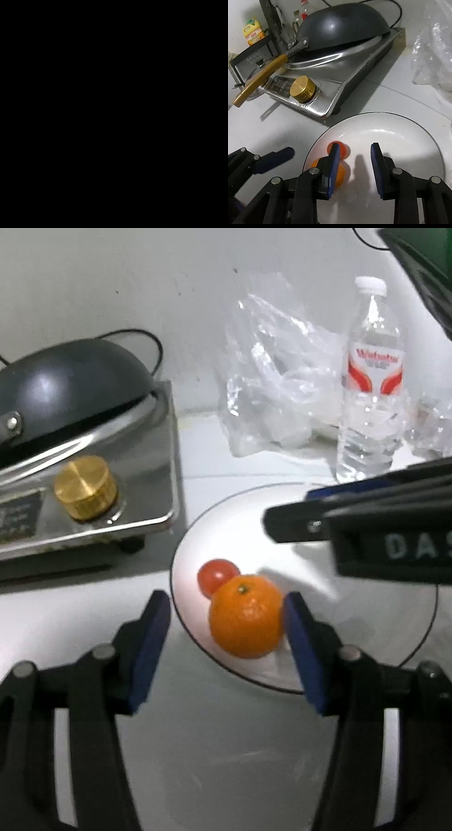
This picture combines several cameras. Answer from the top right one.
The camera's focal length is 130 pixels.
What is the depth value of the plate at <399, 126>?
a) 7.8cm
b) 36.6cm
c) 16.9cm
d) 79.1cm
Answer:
c)
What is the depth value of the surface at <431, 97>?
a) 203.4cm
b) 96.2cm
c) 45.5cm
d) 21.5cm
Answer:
d)
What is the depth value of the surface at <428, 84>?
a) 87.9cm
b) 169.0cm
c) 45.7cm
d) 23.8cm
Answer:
d)
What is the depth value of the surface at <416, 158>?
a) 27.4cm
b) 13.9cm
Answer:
b)
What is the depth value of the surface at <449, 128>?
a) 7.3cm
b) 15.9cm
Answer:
b)
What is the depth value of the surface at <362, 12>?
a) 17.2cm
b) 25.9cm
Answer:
b)
